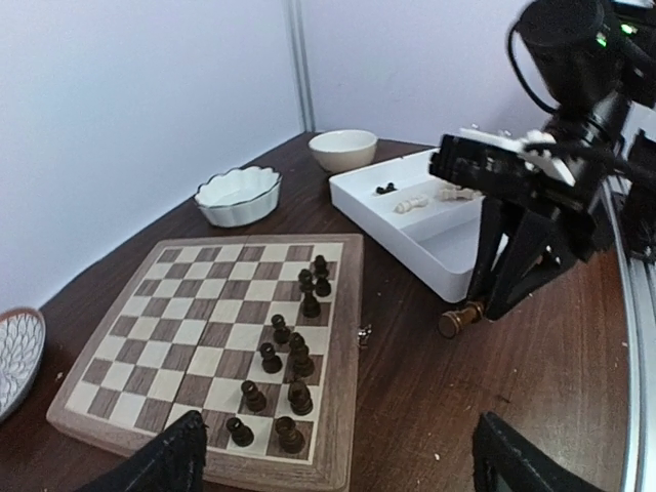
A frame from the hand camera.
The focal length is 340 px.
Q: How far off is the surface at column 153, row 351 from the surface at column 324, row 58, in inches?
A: The distance from the surface at column 324, row 58 to the surface at column 153, row 351 is 30.3 inches.
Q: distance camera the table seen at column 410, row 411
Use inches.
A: The distance from the camera to the table seen at column 410, row 411 comes out to 9.9 inches.
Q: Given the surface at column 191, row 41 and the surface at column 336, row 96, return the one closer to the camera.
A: When the surface at column 191, row 41 and the surface at column 336, row 96 are compared by distance to the camera, the closer is the surface at column 191, row 41.
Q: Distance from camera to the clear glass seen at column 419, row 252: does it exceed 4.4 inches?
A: I can't tell, because I don't see any clear glass.
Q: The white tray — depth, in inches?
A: The camera sees the white tray at a depth of 16.6 inches.
